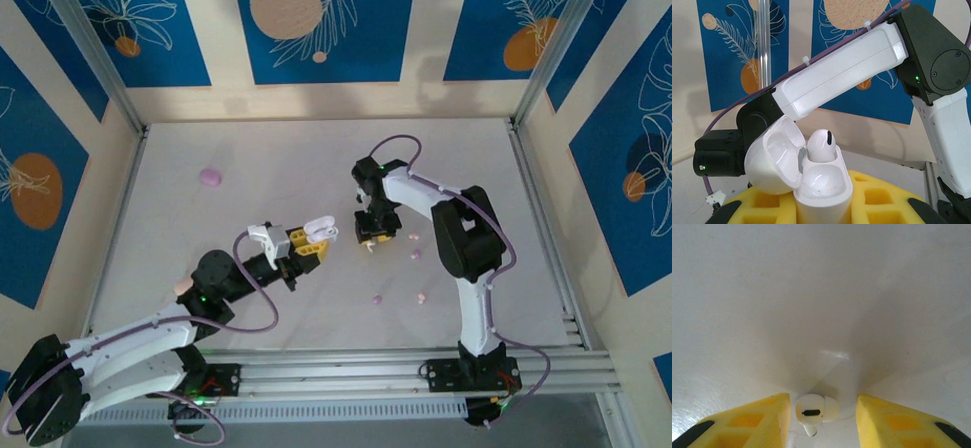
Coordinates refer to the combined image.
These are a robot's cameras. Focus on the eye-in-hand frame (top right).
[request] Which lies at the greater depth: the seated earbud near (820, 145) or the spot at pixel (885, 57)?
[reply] The spot at pixel (885, 57)
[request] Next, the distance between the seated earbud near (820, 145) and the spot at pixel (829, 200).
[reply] Approximately 2.7 centimeters
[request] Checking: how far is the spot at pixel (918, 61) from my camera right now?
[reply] Approximately 22.1 centimeters
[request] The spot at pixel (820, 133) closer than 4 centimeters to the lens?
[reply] No
